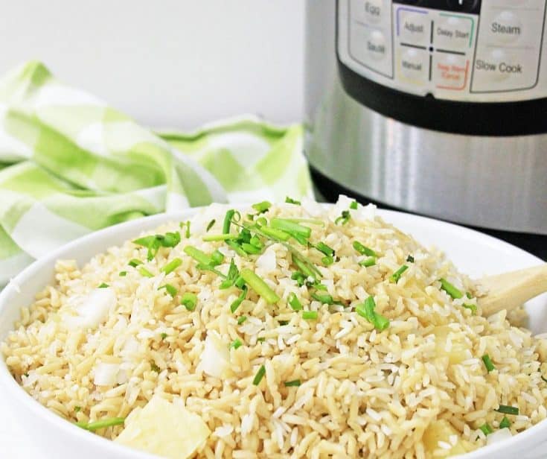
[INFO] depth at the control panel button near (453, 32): 63 cm
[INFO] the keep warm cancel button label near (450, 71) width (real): 2 cm
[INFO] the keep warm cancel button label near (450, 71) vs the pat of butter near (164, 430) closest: the pat of butter
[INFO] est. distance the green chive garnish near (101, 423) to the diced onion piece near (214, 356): 5 cm
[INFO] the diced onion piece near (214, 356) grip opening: 1 cm
